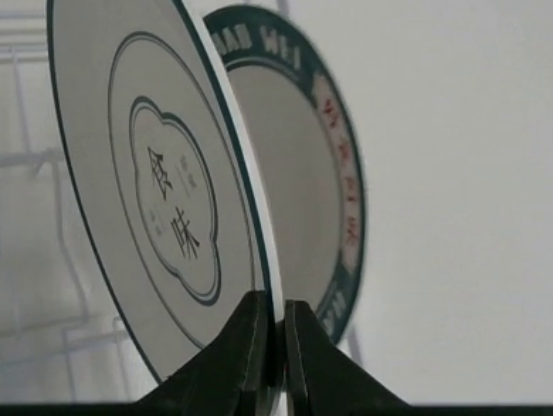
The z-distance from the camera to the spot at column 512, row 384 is 16.6 inches.
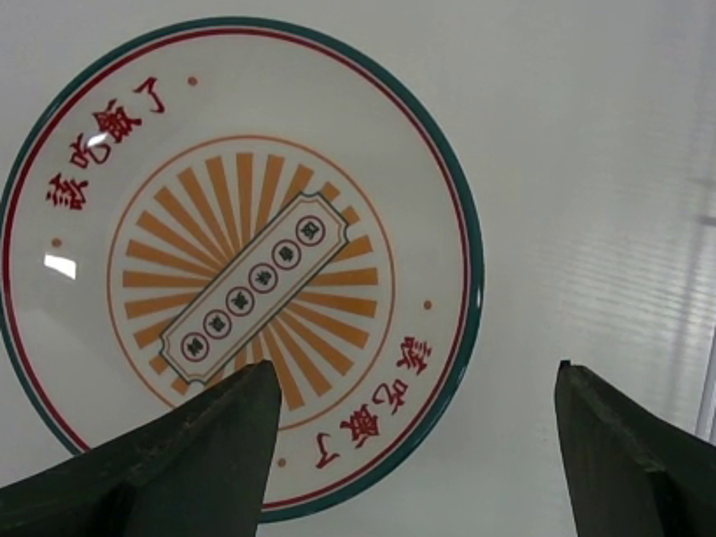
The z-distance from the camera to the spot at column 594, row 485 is 4.2 inches.
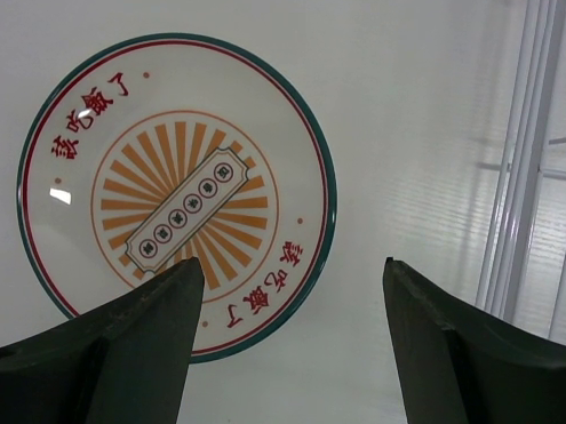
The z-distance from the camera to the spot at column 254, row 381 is 11.5 inches.
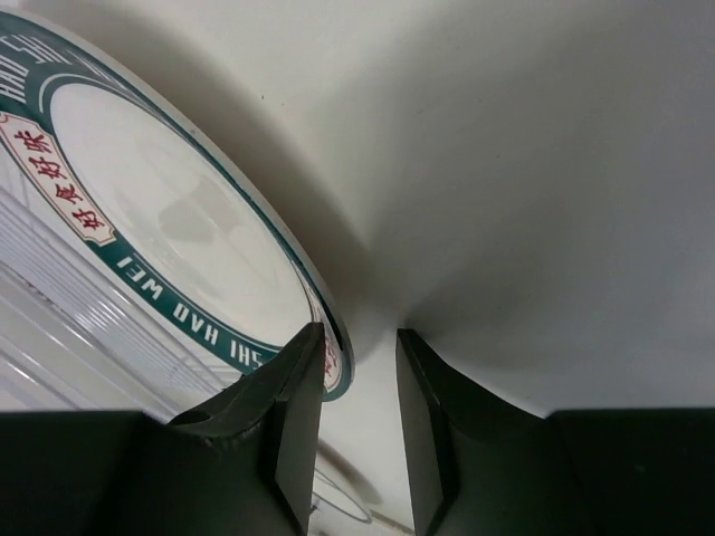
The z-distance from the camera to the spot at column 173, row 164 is 5.4 inches.
